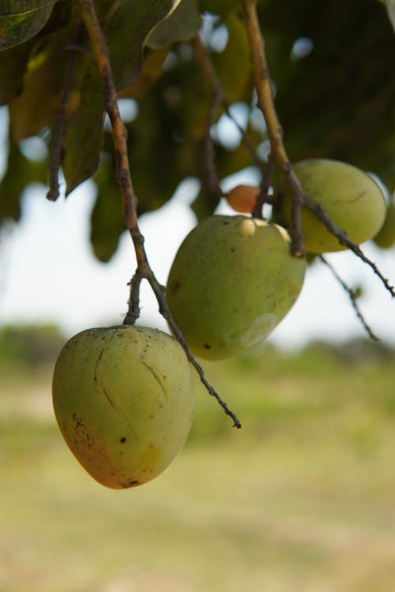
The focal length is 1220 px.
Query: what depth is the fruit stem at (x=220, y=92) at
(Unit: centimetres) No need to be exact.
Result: 91
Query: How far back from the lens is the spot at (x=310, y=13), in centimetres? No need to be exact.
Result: 119
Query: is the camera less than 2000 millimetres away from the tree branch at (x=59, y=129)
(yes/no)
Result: Yes
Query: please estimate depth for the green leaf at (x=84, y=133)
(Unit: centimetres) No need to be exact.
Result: 80
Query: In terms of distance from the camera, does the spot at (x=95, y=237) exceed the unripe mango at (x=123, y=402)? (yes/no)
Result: Yes
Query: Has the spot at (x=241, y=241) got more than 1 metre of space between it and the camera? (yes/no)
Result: No
